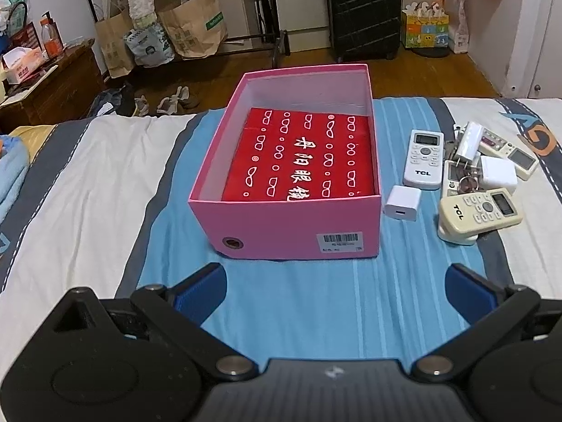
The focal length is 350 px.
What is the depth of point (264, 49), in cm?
176.9
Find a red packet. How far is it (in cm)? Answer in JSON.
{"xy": [305, 159], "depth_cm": 50.2}
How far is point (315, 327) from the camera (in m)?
0.35
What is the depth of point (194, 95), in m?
1.58
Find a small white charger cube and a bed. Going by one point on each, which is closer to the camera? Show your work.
Small white charger cube: pixel (402, 202), depth ~ 43.7 cm
Bed: pixel (99, 187), depth ~ 54.1 cm
Comparison: 43.7 < 54.1
Closer: small white charger cube
